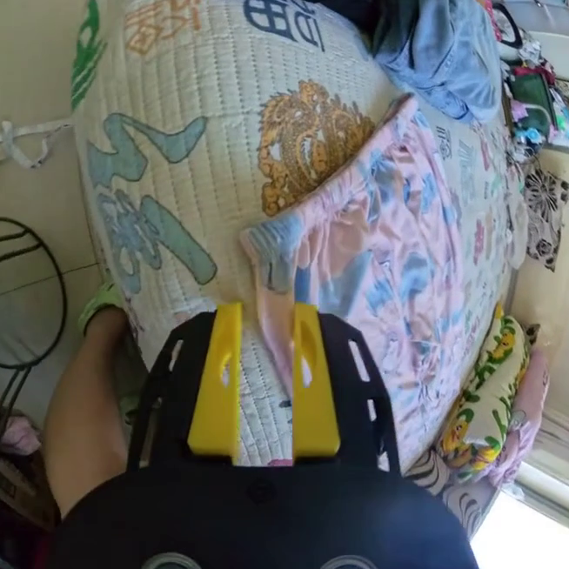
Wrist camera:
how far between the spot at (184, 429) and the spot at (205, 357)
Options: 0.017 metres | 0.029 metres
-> 0.029 metres
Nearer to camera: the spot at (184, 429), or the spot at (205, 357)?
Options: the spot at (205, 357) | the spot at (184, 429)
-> the spot at (184, 429)
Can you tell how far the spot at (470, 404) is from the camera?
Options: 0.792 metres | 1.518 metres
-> 0.792 metres
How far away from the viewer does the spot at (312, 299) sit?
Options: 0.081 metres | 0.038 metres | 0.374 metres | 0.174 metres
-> 0.174 metres
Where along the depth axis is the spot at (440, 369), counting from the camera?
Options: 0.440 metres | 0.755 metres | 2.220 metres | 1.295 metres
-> 0.440 metres
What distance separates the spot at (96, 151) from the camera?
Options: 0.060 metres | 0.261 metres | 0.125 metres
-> 0.125 metres
